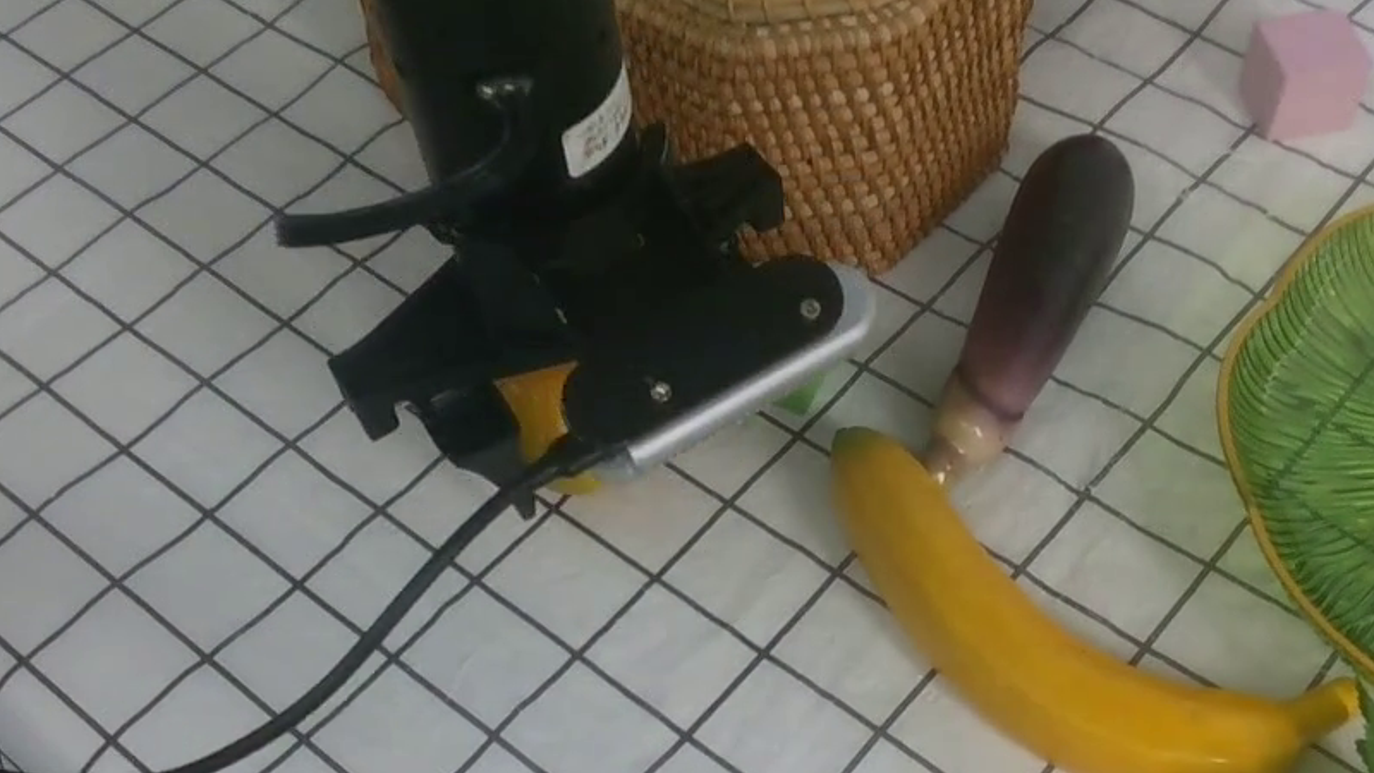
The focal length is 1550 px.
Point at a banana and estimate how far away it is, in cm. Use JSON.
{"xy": [1172, 741], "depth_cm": 45.9}
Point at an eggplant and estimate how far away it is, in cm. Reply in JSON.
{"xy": [1065, 229], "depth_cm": 56.9}
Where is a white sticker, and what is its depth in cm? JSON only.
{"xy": [591, 139], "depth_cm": 39.8}
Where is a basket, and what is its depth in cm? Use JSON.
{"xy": [851, 74], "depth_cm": 51.9}
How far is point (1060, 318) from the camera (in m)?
0.56
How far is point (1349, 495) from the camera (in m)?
0.54
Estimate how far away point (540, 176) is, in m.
0.40
